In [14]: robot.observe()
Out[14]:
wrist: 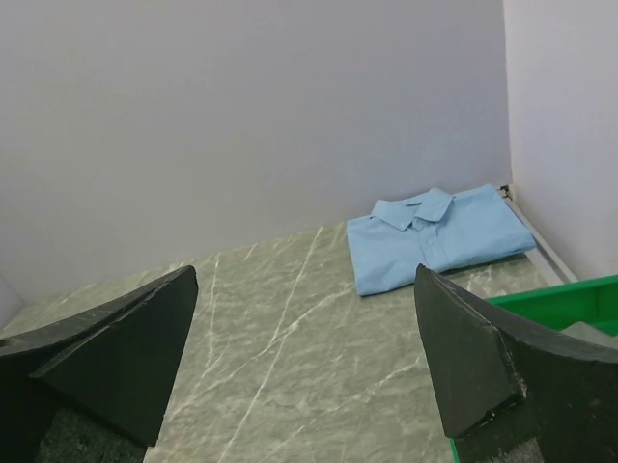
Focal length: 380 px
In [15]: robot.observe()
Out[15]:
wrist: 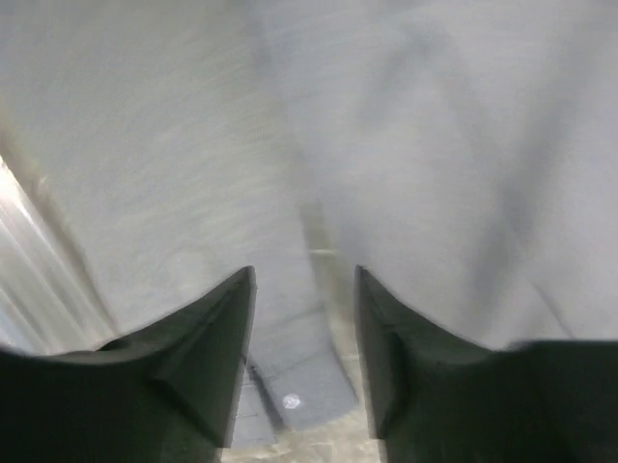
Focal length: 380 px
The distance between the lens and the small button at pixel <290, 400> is 27 centimetres.
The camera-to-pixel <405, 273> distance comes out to 24 centimetres.
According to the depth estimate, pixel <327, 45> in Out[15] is 20 centimetres from the camera.
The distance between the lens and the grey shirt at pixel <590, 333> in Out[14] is 42 centimetres.
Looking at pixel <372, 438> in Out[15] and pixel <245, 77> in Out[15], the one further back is pixel <372, 438> in Out[15].
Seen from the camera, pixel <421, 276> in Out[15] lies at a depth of 24 centimetres.
